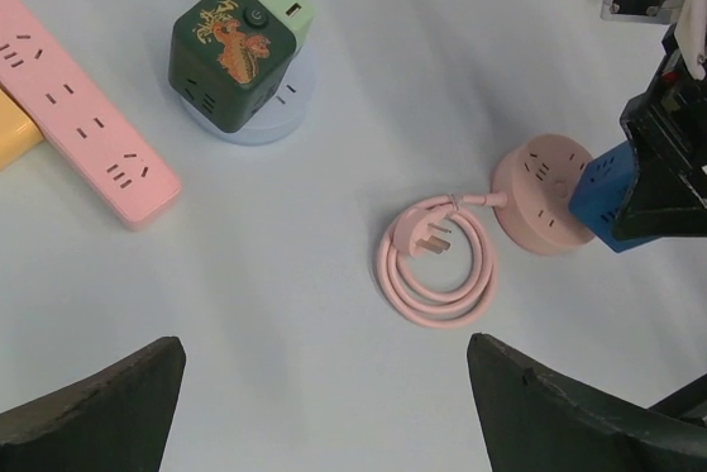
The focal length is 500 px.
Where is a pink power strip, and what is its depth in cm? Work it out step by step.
Position in the image: (79, 120)
Edges: (25, 110), (76, 65)
Size in the image = sqrt((76 - 25)**2 + (110 - 65)**2) = 68 px
Actual size ~ 4.3 cm
Distance from the camera = focal length * actual size / size in the image = 500 * 4.3 / 68 = 31.6 cm
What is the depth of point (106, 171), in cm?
30.8
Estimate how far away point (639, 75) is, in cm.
51.0
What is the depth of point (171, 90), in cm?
35.7
